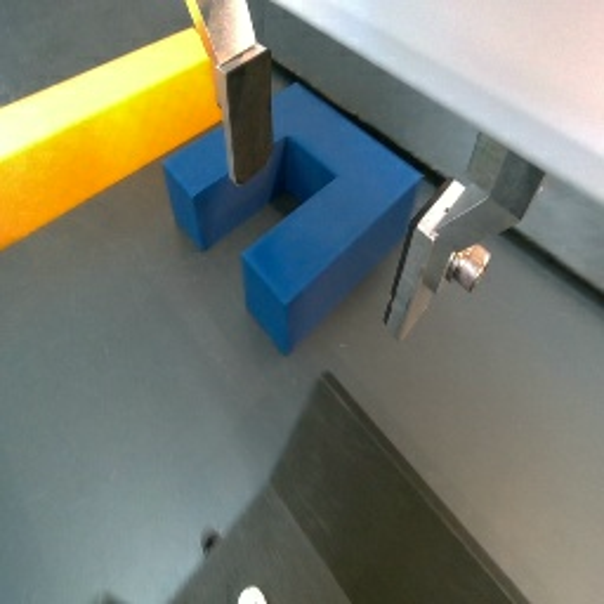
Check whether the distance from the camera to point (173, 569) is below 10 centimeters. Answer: No.
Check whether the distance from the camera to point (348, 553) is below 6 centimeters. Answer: No.
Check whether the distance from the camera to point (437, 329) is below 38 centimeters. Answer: Yes.
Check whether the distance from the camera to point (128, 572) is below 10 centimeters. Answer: No.
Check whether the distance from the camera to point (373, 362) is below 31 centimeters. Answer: Yes.
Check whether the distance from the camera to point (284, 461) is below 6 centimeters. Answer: No.
